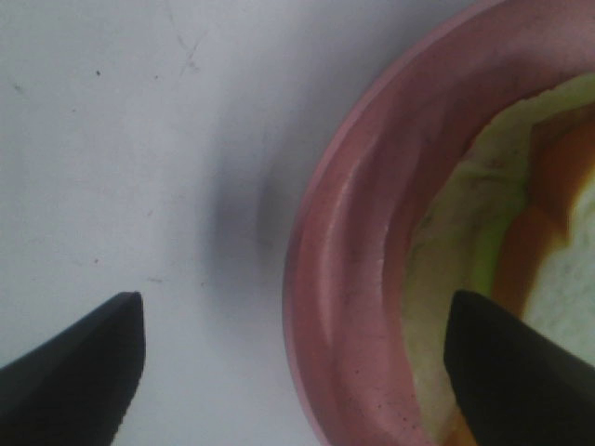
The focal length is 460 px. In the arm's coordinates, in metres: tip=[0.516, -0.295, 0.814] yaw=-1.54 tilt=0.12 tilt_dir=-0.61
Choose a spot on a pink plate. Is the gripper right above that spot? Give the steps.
Pink plate: pixel (353, 261)
Where the gripper would land: (283, 243)
Gap right in the picture ≈ 0.027 m
Gap up in the picture ≈ -0.006 m
Picture right, in the arm's axes = (cos(yaw), sin(yaw)) = (cos(-1.54), sin(-1.54)) = (0.031, -1.000)
Picture up, in the arm's axes = (-sin(yaw), cos(yaw)) = (1.000, 0.031)
Move = gap right · picture right + gap up · picture up = 0.027 · (0.031, -1.000) + (-0.006) · (1.000, 0.031) = (-0.005, -0.027) m
Goal = tip + move = (0.516, -0.295) + (-0.005, -0.027) = (0.511, -0.322) m
Length of the move = √((-0.005)² + (-0.027)²) = 0.027 m
Lined up (within 0.02 m)? 0.027 ≥ 0.02, so no
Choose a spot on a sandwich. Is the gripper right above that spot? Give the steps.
Sandwich: pixel (558, 195)
Where the gripper would land: (283, 243)
Gap right in the picture ≈ 0.078 m
Gap up in the picture ≈ 0.029 m
Picture right, in the arm's axes = (cos(yaw), sin(yaw)) = (cos(-1.54), sin(-1.54)) = (0.031, -1.000)
Picture up, in the arm's axes = (-sin(yaw), cos(yaw)) = (1.000, 0.031)
Move = gap right · picture right + gap up · picture up = 0.078 · (0.031, -1.000) + 0.029 · (1.000, 0.031) = (0.031, -0.077) m
Goal = tip + move = (0.516, -0.295) + (0.031, -0.077) = (0.547, -0.372) m
Length of the move = √(0.031² + (-0.077)²) = 0.083 m
Lined up (within 0.02 m)? 0.083 ≥ 0.02, so no
